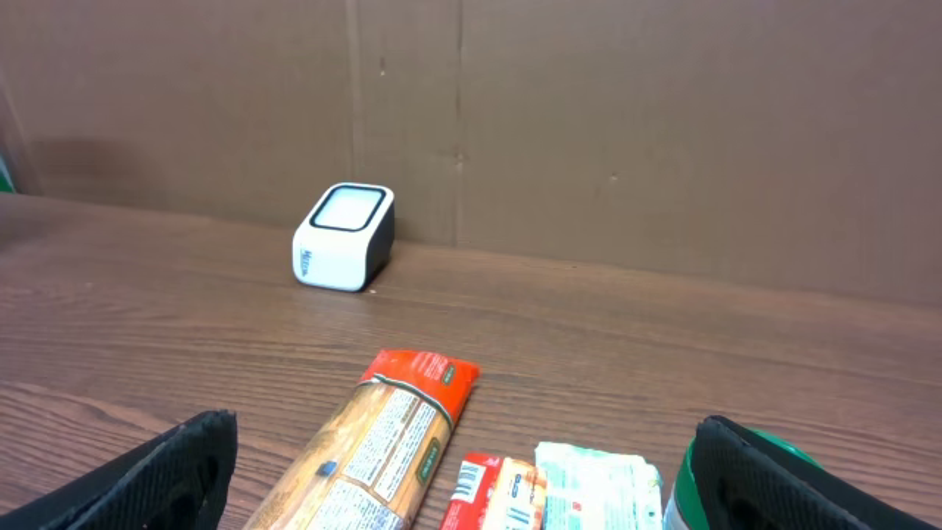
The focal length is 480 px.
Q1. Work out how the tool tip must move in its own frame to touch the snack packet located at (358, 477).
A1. left: 2.4 in; down: 5.7 in; forward: 4.6 in

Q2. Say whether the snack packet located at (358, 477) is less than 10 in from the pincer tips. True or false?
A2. true

